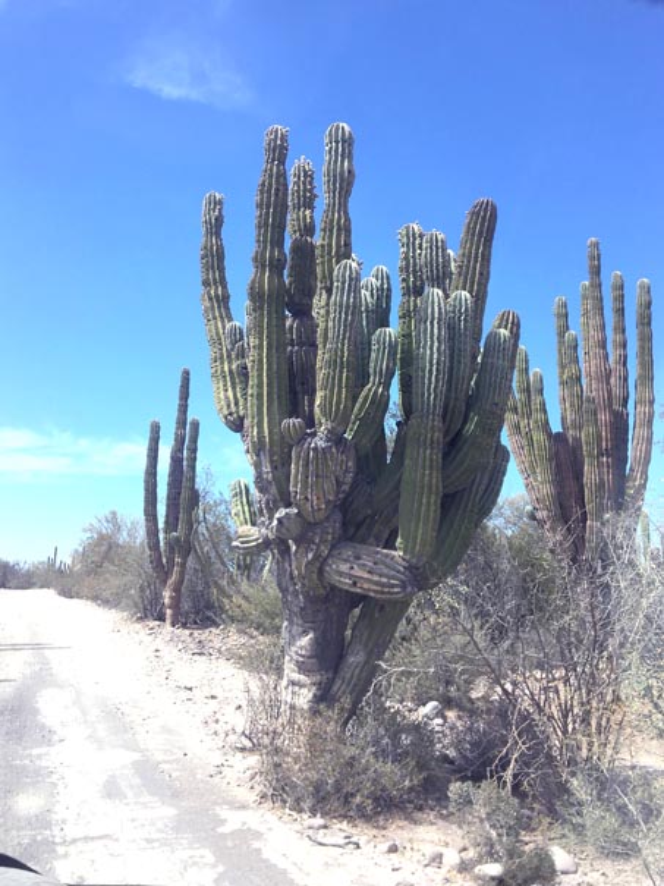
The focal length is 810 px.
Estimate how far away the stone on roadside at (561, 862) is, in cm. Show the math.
Endpoints: (558, 846), (569, 874)
Physical span ≈ 21.3 cm
Span in the image = sqrt((569 - 558)^2 + (874 - 846)^2) = 30 px
Distance from the camera = focal length * physical span / span in the image = 810 * 21.3 / 30 = 575.1 cm
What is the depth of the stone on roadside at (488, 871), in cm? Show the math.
Endpoints: (473, 873), (503, 871)
Physical span ≈ 20.4 cm
Span in the image = sqrt((503 - 473)^2 + (873 - 871)^2) = 30 px
Distance from the camera = focal length * physical span / span in the image = 810 * 20.4 / 30 = 550.8 cm
